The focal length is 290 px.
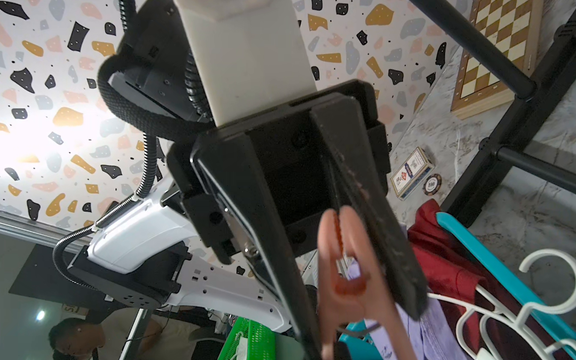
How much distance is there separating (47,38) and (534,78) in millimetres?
848

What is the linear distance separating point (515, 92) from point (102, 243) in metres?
0.54

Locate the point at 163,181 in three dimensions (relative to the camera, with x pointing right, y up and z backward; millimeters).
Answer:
(-118, -2, -298)

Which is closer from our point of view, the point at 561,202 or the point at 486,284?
the point at 486,284

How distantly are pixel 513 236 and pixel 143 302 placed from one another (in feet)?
1.66

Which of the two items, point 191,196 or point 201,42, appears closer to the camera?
point 201,42

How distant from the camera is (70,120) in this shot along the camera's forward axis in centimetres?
69.7

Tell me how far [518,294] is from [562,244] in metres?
0.13

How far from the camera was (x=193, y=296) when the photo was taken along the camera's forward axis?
1.465ft

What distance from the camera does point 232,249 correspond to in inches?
6.18

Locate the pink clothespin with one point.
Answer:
(348, 290)

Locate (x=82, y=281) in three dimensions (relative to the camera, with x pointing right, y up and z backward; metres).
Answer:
(-0.270, -0.128, -0.421)

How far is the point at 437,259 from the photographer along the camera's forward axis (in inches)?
10.98

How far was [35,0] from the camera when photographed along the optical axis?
61.9 centimetres

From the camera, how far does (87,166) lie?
2.406 feet

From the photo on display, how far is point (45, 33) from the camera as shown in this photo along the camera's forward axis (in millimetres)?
639

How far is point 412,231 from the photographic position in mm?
334

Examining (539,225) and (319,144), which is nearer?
(319,144)
